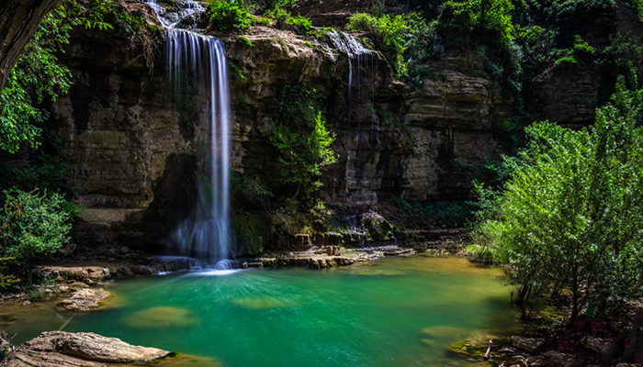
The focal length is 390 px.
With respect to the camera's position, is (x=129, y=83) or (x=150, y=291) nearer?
(x=150, y=291)

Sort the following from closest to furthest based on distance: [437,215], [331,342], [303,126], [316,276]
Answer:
[331,342], [316,276], [303,126], [437,215]

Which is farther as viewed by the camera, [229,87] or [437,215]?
[437,215]

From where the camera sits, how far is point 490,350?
280 inches

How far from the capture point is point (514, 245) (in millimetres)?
8359

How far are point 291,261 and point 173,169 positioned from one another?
6879 millimetres

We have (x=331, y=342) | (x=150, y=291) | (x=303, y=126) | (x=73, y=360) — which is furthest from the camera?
(x=303, y=126)

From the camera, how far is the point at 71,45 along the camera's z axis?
14422 millimetres

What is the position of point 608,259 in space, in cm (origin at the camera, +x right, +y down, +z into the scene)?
(479, 127, 650)

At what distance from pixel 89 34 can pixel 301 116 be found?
953 cm

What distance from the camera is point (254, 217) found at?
1739 cm

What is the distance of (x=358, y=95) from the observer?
22.7 meters

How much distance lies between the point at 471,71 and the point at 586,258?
21828mm

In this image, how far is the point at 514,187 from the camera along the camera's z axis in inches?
370

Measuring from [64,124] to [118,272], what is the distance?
6.83m

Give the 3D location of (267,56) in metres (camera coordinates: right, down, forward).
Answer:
(-2.52, -5.96, 18.23)

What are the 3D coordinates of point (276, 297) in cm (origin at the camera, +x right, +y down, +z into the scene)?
(-126, 322, 1098)

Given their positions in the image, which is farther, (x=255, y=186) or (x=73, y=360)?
(x=255, y=186)

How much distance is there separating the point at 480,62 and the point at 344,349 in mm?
24593

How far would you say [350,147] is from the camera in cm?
2334

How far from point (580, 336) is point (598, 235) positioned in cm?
180

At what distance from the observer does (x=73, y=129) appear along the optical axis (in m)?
15.6

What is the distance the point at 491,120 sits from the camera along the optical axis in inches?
1078
